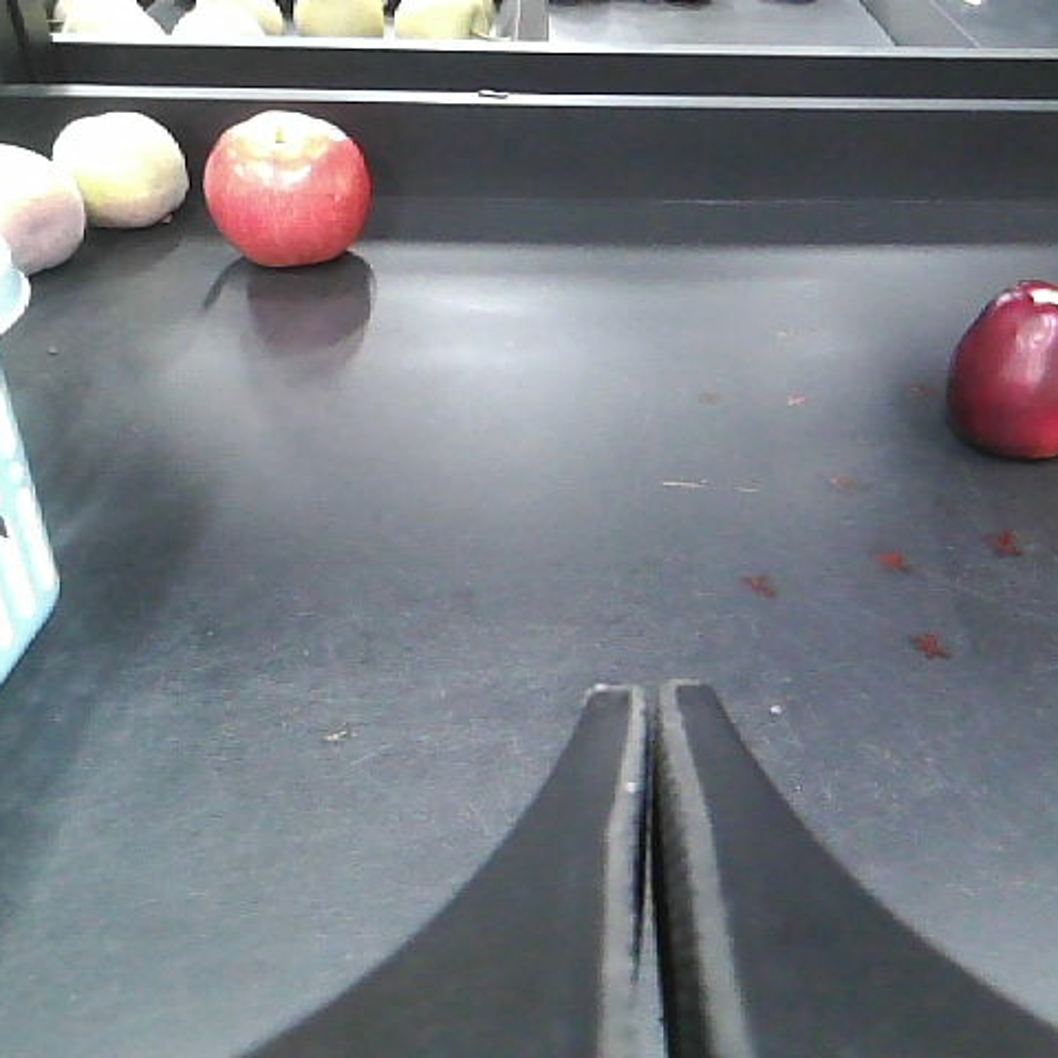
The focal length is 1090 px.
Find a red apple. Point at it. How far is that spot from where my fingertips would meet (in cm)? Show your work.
Where the fingertips would meet: pixel (644, 765), depth: about 12.0 cm
Red apple: pixel (285, 175), depth: about 67.2 cm
Forward = object depth - fingertip depth = 67.2 - 12.0 = 55.2 cm
Right of the fingertips: about -22.0 cm
Down from the fingertips: about -22.6 cm
Straight-line distance = sqrt(forward^2 + right^2 + down^2) = sqrt(55.2^2 + (-22.0)^2 + (-22.6)^2) = 63.6 cm
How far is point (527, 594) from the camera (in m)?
0.471
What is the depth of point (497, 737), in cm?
40.6
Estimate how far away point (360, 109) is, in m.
0.783
